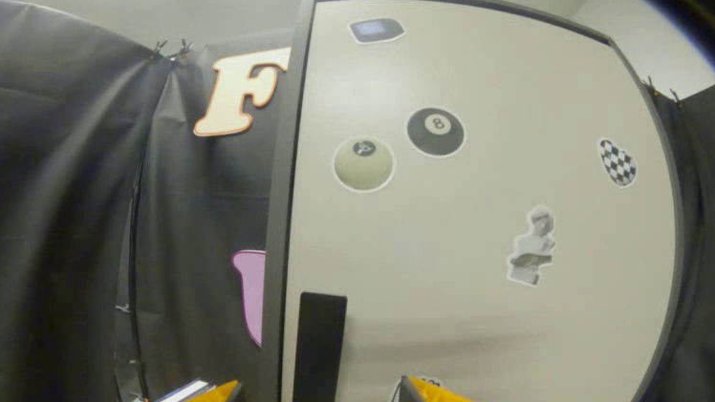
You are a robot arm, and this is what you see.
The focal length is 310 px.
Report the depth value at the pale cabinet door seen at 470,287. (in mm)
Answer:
192 mm
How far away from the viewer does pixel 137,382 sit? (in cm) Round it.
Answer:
57 cm
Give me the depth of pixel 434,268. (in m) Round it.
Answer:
0.20 m
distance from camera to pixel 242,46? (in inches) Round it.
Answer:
32 in
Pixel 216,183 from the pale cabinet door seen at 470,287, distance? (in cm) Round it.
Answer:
65 cm
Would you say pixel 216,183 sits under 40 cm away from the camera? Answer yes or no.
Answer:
No
